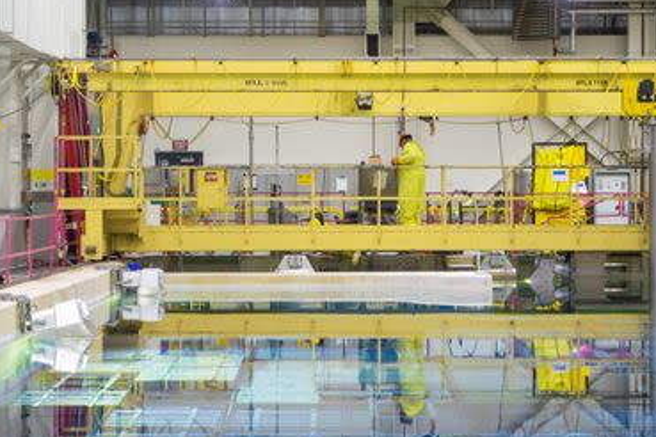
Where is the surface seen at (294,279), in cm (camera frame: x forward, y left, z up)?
(1902, 56, -100)

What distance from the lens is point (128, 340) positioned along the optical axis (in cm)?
1407

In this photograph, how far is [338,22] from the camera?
2922cm

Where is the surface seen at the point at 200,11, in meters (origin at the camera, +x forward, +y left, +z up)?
(29.25, 3.28, 5.30)

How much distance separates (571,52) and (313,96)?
1188cm

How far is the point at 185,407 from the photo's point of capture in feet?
32.2

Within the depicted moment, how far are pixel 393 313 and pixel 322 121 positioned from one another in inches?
502

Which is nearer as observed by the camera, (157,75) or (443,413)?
(443,413)

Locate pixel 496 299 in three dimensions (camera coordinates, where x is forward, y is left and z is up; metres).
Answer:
(18.92, -2.74, -1.30)

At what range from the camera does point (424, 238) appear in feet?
59.0

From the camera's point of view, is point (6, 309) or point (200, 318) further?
point (200, 318)

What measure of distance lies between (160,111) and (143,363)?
285 inches

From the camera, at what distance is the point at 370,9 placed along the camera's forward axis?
2805 centimetres

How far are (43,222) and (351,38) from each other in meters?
10.1

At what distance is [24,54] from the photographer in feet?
66.2

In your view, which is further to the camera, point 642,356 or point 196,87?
point 196,87

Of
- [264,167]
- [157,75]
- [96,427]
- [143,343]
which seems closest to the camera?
[96,427]

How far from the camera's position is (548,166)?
20735 mm

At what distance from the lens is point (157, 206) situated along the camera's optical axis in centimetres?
2196

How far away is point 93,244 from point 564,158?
897cm

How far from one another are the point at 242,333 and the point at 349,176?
13029 mm

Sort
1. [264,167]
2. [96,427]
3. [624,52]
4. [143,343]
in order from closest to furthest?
[96,427], [143,343], [264,167], [624,52]

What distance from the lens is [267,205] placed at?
85.8ft
